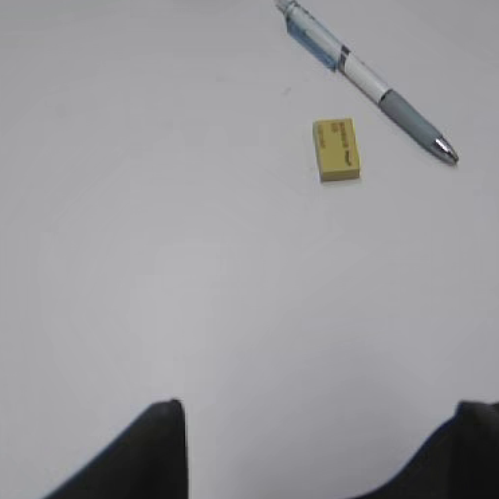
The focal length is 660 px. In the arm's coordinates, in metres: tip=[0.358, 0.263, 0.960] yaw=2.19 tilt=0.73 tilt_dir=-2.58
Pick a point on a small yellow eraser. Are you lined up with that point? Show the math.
Small yellow eraser: pixel (338, 161)
Where the gripper would land, going straight down: (285, 491)
Error right in the image ≈ 0.027 m
Error up in the image ≈ 0.166 m
Image right, in the arm's axes = (cos(yaw), sin(yaw)) = (cos(2.19), sin(2.19)) = (-0.580, 0.814)
Image up, in the arm's axes = (-sin(yaw), cos(yaw)) = (-0.814, -0.580)
Move = error right × image right + error up × image up = 0.027 × (-0.580, 0.814) + 0.166 × (-0.814, -0.580) = (-0.151, -0.074) m
New position = tip + move = (0.358, 0.263) + (-0.151, -0.074) = (0.207, 0.189) m
Length of the move = √((-0.151)² + (-0.074)²) = 0.168 m
Lined up (within 0.02 m)? 0.168 ≥ 0.02, so no
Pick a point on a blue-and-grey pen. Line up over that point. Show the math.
Blue-and-grey pen: pixel (303, 27)
Where the gripper would land, going straight down: (285, 491)
Error right in the image ≈ 0.007 m
Error up in the image ≈ 0.256 m
Image right, in the arm's axes = (cos(yaw), sin(yaw)) = (cos(2.19), sin(2.19)) = (-0.580, 0.814)
Image up, in the arm's axes = (-sin(yaw), cos(yaw)) = (-0.814, -0.580)
Move = error right × image right + error up × image up = 0.007 × (-0.580, 0.814) + 0.256 × (-0.814, -0.580) = (-0.212, -0.143) m
New position = tip + move = (0.358, 0.263) + (-0.212, -0.143) = (0.146, 0.120) m
Length of the move = √((-0.212)² + (-0.143)²) = 0.256 m
Lined up before moving (within 0.02 m)? 0.256 ≥ 0.02, so no
